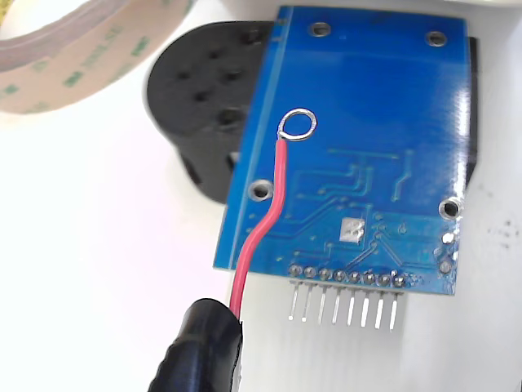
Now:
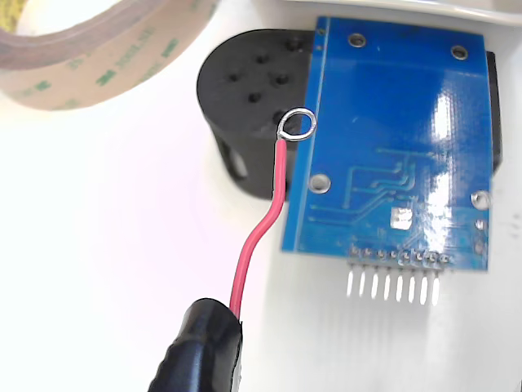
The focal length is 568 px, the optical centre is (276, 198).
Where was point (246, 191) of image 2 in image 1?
[206, 195]
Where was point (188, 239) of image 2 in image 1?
[148, 248]
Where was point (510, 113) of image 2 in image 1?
[504, 109]
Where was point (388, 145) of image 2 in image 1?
[342, 146]
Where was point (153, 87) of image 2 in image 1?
[123, 88]
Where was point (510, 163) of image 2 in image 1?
[503, 163]
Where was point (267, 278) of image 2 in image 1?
[228, 292]
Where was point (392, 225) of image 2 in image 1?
[342, 238]
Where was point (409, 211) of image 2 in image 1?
[363, 221]
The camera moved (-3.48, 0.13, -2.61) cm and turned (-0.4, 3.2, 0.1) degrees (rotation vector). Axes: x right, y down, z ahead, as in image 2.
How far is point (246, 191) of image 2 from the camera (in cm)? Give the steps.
Same point in image 1: (206, 195)
Lens distortion: small
Without the rotation = (206, 195) rotated by (0.4, -3.2, -0.1) degrees = (174, 191)
Disparity in x = 174 - 246 = -72 px
Pixels from centre = 174 - 276 = -102 px
Depth = (focal length * move right - pixels from centre * move ahead) / disparity = (568 * (-3.48) - (-102) * (-2.61)) / (-72) = (-1976.64 - 266.22) / (-72) = -2242.86 / (-72) = 31.2 cm
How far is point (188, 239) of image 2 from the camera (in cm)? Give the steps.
Same point in image 1: (148, 248)
Lens distortion: small
Without the rotation = (148, 248) rotated by (0.4, -3.2, -0.1) degrees = (114, 245)
Disparity in x = 114 - 188 = -74 px
Pixels from centre = 114 - 276 = -162 px
Depth = (focal length * move right - pixels from centre * move ahead) / disparity = (568 * (-3.48) - (-162) * (-2.61)) / (-74) = (-1976.64 - 422.82) / (-74) = -2399.46 / (-74) = 32.4 cm
